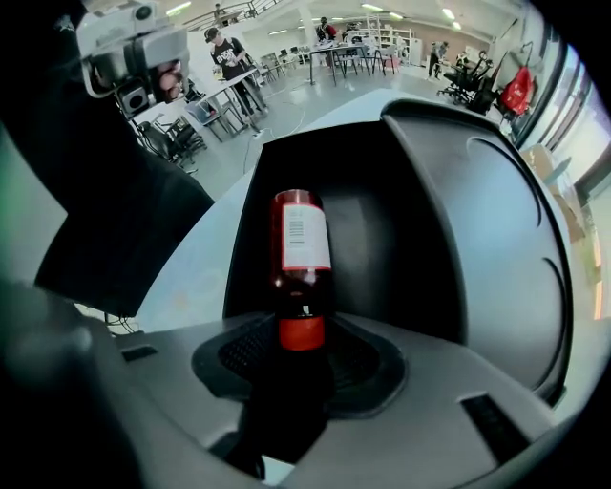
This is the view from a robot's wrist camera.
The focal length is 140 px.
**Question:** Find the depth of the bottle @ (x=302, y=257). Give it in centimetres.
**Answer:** Somewhere near 9.6 cm.

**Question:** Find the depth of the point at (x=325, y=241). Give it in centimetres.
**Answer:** Somewhere near 11.0 cm.

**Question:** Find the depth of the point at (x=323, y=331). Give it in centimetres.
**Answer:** Somewhere near 9.2 cm.

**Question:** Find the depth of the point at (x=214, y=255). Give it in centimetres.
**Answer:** Somewhere near 16.4 cm.

